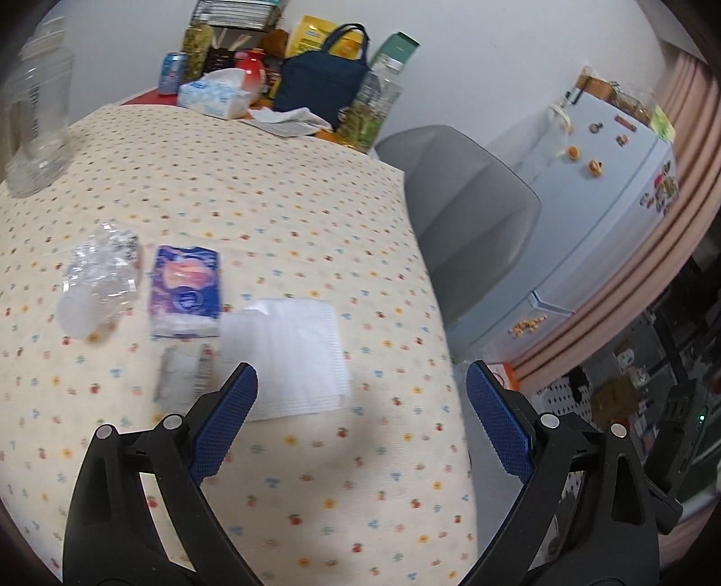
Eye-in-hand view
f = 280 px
estimated depth of the napkin at (x=289, y=356) - 191 mm
nearest to cam (the table at (x=271, y=189)|the point at (x=340, y=484)) - the point at (x=340, y=484)
viewer distance to the point at (x=376, y=212) - 404 mm
the table at (x=271, y=189) / the napkin at (x=289, y=356) distance - 226 mm
Euclidean distance the point at (x=373, y=254) to the point at (x=260, y=244) - 134 mm
range to the point at (x=392, y=462) - 174 mm
the point at (x=260, y=244) camera depth - 256 mm
camera range to the point at (x=430, y=453) - 191 mm
